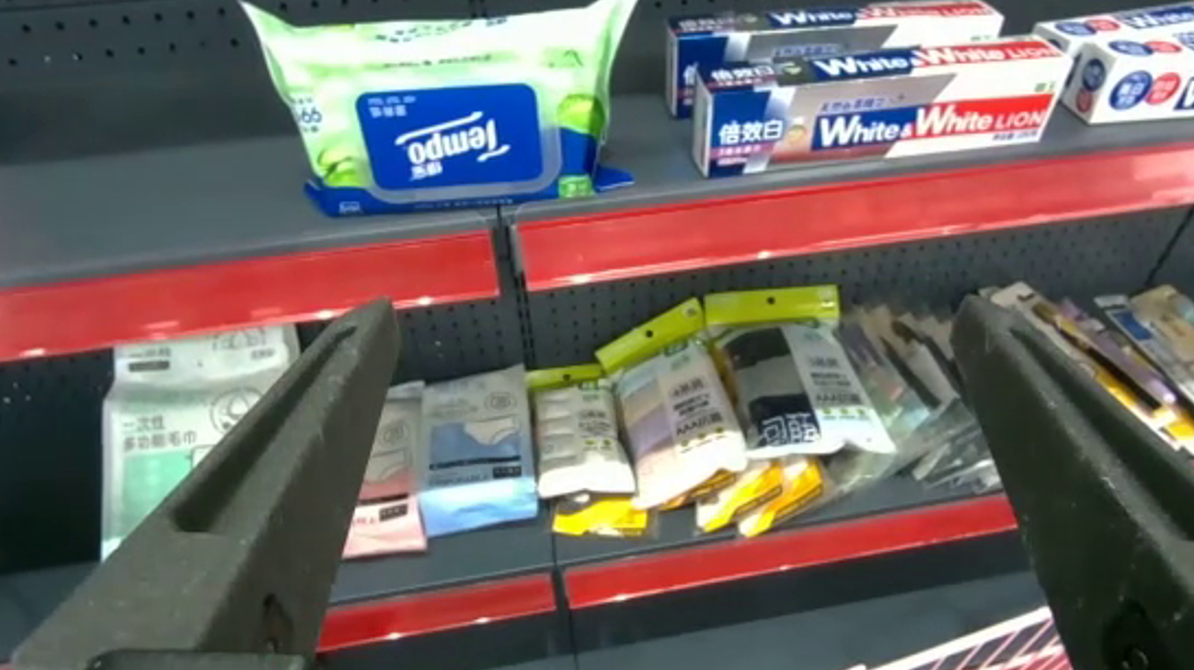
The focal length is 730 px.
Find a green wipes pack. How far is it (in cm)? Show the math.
Location: (450, 110)
Edge pixels: (291, 109), (606, 98)
Size in pixels = sqrt((606 - 291)**2 + (109 - 98)**2) = 315 px
Real size ~ 17.0 cm
Depth = focal length * real size / size in pixels = 730 * 17.0 / 315 = 39.4 cm
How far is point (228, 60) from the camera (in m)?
0.615
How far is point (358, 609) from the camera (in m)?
0.718
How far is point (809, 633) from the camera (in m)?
1.030
